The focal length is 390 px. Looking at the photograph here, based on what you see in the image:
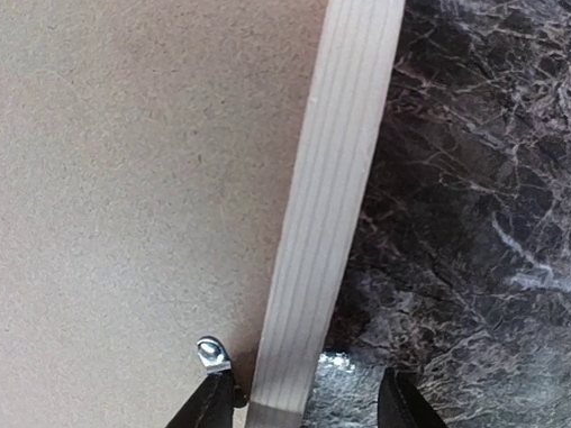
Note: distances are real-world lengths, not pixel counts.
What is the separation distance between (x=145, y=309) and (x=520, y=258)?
4.13 inches

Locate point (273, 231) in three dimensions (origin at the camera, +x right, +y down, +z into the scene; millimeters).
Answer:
(-3, 4, 93)

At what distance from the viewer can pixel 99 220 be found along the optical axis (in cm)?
10.1

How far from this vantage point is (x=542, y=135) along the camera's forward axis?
0.262 feet

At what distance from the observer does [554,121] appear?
0.078 m

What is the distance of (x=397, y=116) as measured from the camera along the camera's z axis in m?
0.087

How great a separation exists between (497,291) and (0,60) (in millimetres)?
165

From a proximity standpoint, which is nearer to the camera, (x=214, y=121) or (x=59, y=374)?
(x=214, y=121)

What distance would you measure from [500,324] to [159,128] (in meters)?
0.106

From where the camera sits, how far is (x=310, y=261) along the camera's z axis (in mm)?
84

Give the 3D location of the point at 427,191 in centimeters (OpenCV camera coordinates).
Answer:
(3.5, -0.5, 9.0)

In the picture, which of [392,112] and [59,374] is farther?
[59,374]

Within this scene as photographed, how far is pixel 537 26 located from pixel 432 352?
0.303 ft

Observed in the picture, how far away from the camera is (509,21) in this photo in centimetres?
7.5

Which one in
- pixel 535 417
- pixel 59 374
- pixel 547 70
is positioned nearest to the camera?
pixel 547 70

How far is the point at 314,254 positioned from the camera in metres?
0.084

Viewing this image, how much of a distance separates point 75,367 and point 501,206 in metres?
0.145

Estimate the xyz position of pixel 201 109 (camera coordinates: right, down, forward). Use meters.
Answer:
(-0.020, -0.025, 0.089)

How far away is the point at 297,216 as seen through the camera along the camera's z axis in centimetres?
8.3

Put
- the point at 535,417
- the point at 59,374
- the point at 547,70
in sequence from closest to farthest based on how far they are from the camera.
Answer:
the point at 547,70 < the point at 535,417 < the point at 59,374

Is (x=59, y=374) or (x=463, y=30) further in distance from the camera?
(x=59, y=374)

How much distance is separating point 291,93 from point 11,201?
9.8 cm

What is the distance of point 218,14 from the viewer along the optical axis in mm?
83
